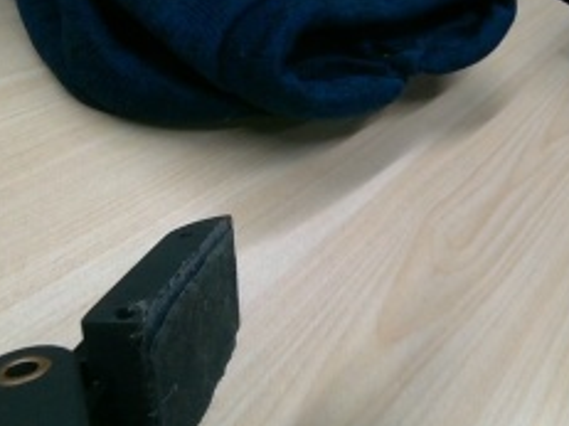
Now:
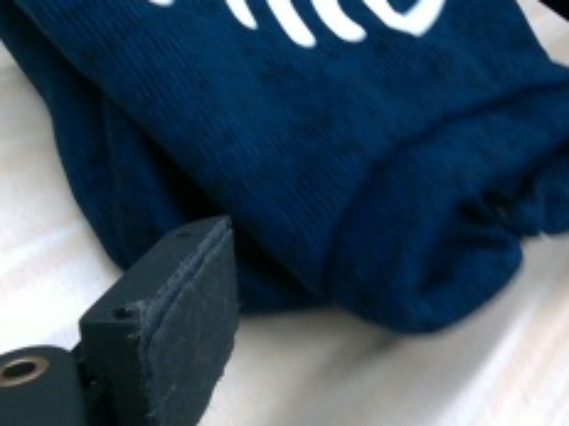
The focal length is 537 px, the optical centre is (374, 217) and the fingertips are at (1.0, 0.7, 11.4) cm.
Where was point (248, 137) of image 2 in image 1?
out of view
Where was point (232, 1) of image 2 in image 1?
out of view
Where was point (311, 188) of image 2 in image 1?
[208, 4]
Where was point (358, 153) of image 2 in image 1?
out of view
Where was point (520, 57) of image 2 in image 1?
out of view
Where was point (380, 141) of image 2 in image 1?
out of view
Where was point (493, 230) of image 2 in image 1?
[374, 62]
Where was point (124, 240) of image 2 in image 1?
[71, 61]
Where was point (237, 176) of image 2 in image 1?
out of view
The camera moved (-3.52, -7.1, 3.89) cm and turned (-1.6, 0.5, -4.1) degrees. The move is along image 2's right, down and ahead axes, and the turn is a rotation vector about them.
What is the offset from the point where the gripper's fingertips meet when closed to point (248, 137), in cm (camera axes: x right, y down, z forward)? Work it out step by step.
Same point in image 1: out of view, so can't triangulate
Estimated depth ≈ 13.3 cm
Right of the camera = (x - centre x) * depth / focal length = (248 - 374) * 13.3 / 537 = -3.1 cm
Down from the camera = (y - centre y) * depth / focal length = (137 - 217) * 13.3 / 537 = -2.0 cm
Offset = (right, down, depth) - fingertips = (-3.1, -2.0, 13.3) - (1.0, 0.7, 11.4) = (-4.1, -2.7, 1.9) cm
Would the fingertips close on that exact spot? no
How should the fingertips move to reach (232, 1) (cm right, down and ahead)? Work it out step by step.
Same point in image 1: out of view, so can't triangulate
Estimated depth ≈ 16.6 cm
Right of the camera = (x - centre x) * depth / focal length = (232 - 374) * 16.6 / 537 = -4.4 cm
Down from the camera = (y - centre y) * depth / focal length = (1 - 217) * 16.6 / 537 = -6.7 cm
Offset = (right, down, depth) - fingertips = (-4.4, -6.7, 16.6) - (1.0, 0.7, 11.4) = (-5.4, -7.4, 5.2) cm
Would the fingertips close on that exact spot? no
